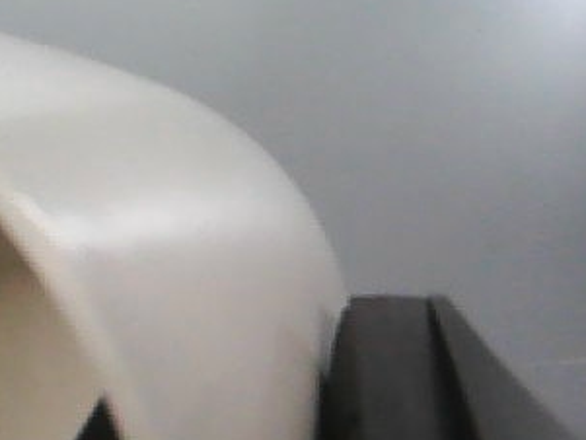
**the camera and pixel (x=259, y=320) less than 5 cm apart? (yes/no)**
No

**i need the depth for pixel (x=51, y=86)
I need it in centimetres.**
9.6 cm

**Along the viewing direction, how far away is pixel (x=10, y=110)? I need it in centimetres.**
8.3 cm

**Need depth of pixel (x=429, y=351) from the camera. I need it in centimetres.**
10.9 cm

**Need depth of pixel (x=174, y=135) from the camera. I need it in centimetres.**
10.7 cm

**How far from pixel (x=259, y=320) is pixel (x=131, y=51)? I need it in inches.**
63.2 in

